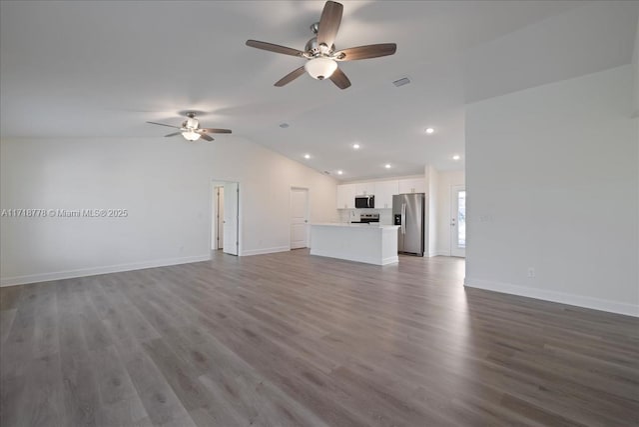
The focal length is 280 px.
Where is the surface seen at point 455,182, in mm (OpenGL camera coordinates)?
(3898, 885, -7922)

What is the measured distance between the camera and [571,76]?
360 centimetres

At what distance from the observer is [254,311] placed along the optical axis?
3.44m

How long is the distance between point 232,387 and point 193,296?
8.05ft

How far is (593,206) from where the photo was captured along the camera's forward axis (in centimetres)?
356

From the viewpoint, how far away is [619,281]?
3393mm

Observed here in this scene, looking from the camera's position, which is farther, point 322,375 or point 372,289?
point 372,289

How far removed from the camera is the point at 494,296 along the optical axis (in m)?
4.04

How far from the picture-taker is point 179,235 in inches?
263

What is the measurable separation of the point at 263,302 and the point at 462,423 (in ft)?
8.89

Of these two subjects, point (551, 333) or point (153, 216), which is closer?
point (551, 333)

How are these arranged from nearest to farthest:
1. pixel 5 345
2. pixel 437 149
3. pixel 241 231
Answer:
pixel 5 345, pixel 437 149, pixel 241 231

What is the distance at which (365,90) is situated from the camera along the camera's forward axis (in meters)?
4.49

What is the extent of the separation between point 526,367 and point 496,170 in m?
3.07

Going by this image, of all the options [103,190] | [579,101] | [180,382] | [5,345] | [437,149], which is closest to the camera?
[180,382]

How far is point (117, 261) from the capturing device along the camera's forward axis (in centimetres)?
580

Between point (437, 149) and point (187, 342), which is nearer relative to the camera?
point (187, 342)

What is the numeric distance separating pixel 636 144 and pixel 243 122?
19.5ft

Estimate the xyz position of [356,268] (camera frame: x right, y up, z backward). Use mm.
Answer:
(818, -1200, -6051)

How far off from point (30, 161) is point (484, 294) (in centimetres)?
787

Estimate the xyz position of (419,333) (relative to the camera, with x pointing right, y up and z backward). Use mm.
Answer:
(1019, -1217, -2812)

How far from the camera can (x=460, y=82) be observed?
13.0 feet

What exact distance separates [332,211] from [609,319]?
7.83 metres
